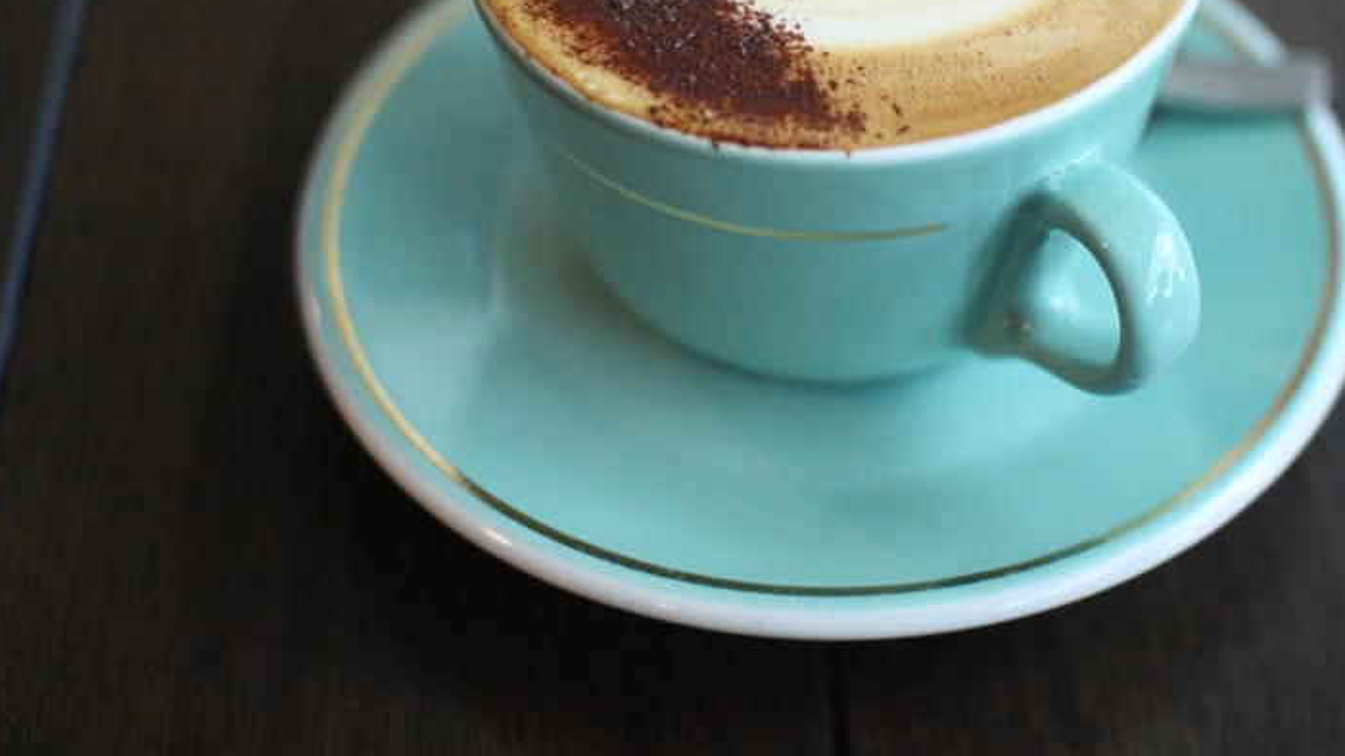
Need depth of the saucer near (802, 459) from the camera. ~27.8 cm
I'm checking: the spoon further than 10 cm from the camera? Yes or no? yes
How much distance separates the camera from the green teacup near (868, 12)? ~26.4 cm
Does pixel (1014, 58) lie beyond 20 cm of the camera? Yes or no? yes
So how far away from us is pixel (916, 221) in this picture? ~25.4 cm
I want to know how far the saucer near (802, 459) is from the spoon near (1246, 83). ~9.4 cm
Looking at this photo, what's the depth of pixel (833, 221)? ~25.2 cm
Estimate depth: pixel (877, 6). ~26.5 cm
